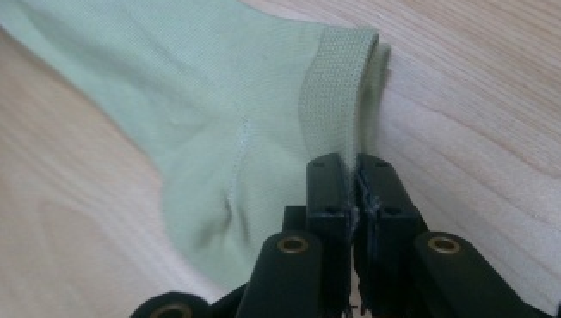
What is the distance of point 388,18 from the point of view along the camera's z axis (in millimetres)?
150

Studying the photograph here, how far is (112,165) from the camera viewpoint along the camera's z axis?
0.518 ft

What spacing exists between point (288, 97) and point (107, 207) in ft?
0.286

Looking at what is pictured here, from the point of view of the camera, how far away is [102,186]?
0.156 m

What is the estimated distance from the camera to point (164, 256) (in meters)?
0.142

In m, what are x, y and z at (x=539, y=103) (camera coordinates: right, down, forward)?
(0.093, -0.020, 0.127)

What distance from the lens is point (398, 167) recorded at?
132 millimetres

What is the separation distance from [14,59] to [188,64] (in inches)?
4.17

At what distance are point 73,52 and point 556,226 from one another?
20.3 centimetres

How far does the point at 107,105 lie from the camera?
0.165m

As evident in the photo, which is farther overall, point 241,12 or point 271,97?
point 241,12

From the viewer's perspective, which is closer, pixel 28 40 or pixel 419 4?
pixel 419 4

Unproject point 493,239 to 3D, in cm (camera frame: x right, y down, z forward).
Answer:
(7.1, 2.7, 11.8)

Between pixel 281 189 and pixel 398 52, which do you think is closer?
pixel 281 189

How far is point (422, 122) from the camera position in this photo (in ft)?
0.441

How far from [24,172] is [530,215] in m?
0.198

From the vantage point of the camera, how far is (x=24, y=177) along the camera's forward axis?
166 millimetres

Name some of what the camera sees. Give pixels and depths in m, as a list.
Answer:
- sock [178, 74]: 0.138 m
- ribbed cuff [336, 93]: 0.102 m
